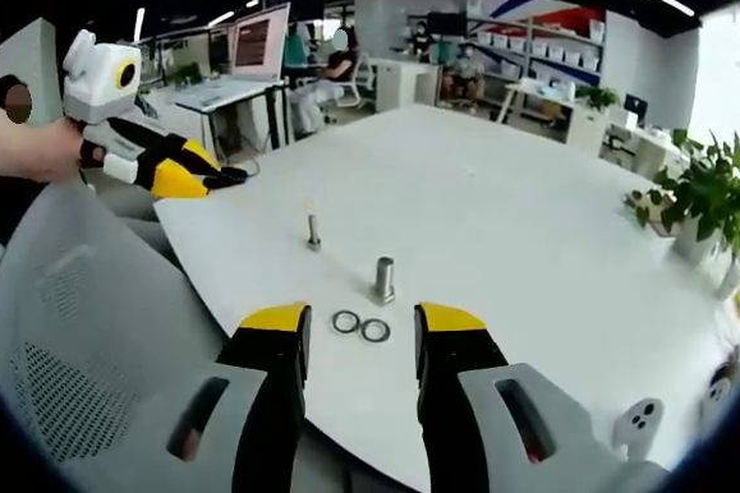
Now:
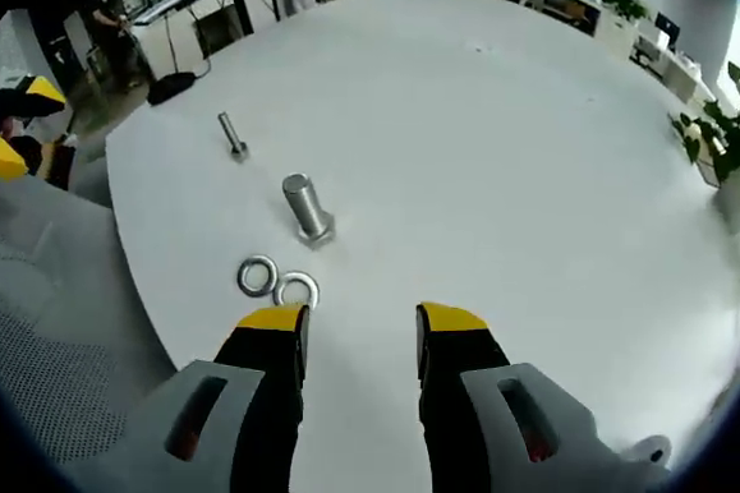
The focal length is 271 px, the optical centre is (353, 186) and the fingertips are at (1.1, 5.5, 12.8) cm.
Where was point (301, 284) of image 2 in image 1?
[377, 326]
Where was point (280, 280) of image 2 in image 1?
[363, 324]
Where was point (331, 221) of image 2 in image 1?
[392, 289]
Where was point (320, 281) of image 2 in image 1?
[389, 324]
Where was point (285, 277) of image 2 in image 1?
[366, 322]
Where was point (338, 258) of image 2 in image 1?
[398, 311]
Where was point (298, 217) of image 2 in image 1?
[377, 285]
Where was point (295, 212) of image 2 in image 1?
[377, 282]
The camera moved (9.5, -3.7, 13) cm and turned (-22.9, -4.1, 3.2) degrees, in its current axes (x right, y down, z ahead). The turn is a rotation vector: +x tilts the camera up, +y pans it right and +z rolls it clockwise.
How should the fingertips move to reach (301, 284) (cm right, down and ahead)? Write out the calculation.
Match in image 1: (377, 326)
Lens distortion: too large to triangulate
Estimated depth ≈ 19.2 cm
Right of the camera ≈ -3.9 cm
Down from the camera ≈ 7.4 cm
From the fingertips = (right, down, depth) − fingertips = (-3.9, 7.4, 19.2) − (1.1, 5.5, 12.8) = (-5.0, 1.9, 6.4) cm
Would closing now pinch that exact spot? no
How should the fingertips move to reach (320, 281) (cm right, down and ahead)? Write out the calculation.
Match in image 1: (389, 324)
Lens distortion: too large to triangulate
Estimated depth ≈ 19.2 cm
Right of the camera ≈ -2.5 cm
Down from the camera ≈ 7.1 cm
From the fingertips = (right, down, depth) − fingertips = (-2.5, 7.1, 19.2) − (1.1, 5.5, 12.8) = (-3.6, 1.6, 6.4) cm
Would closing now pinch that exact spot? no
